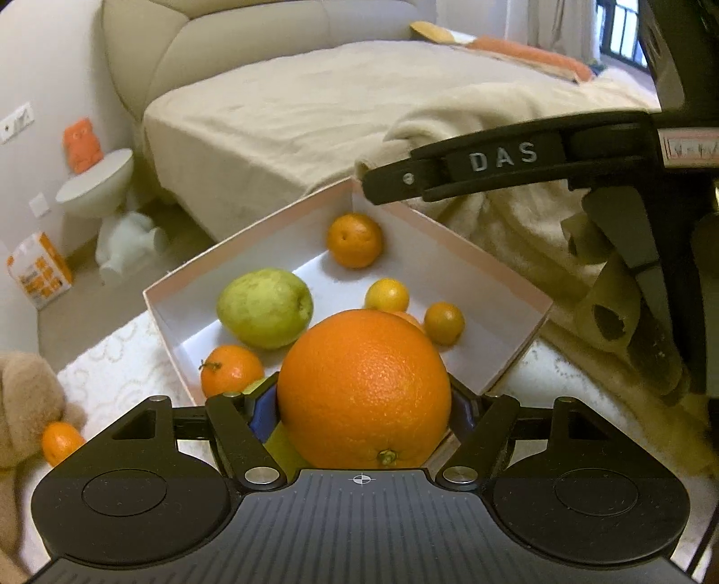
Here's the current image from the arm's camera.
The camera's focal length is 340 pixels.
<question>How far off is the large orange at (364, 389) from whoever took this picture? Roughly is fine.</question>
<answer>10 centimeters.</answer>
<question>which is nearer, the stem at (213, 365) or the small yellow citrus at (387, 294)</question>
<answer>The stem.</answer>
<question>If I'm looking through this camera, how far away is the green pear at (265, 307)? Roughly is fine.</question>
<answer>21 centimeters.</answer>
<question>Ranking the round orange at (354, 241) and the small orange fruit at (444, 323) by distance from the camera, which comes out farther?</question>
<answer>The round orange.</answer>
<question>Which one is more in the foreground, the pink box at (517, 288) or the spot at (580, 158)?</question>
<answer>The spot at (580, 158).</answer>
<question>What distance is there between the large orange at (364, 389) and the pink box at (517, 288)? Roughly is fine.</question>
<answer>15 centimeters.</answer>
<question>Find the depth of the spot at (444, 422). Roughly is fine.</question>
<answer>10 centimeters.</answer>
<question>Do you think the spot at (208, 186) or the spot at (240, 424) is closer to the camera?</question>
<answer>The spot at (240, 424).</answer>
